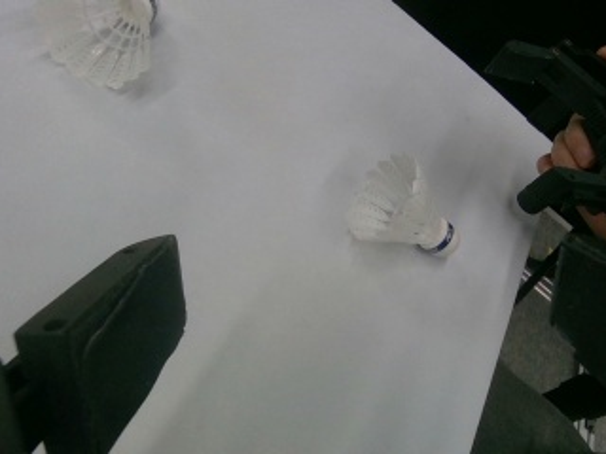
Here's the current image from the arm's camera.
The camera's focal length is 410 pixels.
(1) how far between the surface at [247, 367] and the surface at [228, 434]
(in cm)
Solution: 3.2
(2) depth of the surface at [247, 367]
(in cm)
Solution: 21.3
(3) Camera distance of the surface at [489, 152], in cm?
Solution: 38.7
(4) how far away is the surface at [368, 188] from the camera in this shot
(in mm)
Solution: 298
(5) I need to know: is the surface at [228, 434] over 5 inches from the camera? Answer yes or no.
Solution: Yes.
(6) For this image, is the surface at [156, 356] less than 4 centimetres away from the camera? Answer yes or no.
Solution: No.
